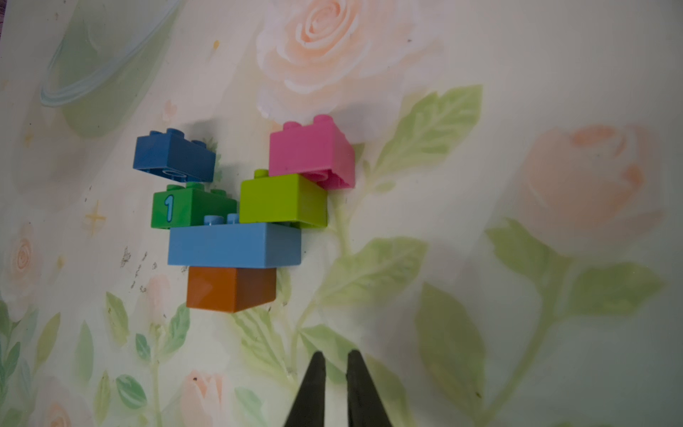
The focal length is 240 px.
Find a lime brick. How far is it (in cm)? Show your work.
Pixel: (283, 201)
Endpoints: (240, 195), (327, 203)
Size in pixels = √((327 - 240)² + (203 - 195)²) = 87 px
True size ≈ 4.2 cm
Distance from the camera = focal length × true size / size in pixels = 240 × 4.2 / 87 = 11.6 cm
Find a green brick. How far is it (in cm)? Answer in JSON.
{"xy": [189, 209], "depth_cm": 12.7}
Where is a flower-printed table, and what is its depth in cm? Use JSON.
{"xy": [518, 93], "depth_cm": 10.2}
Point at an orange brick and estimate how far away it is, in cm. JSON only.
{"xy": [230, 288], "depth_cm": 11.2}
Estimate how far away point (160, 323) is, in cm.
17.0
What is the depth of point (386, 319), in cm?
11.4
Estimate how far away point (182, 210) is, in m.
0.129
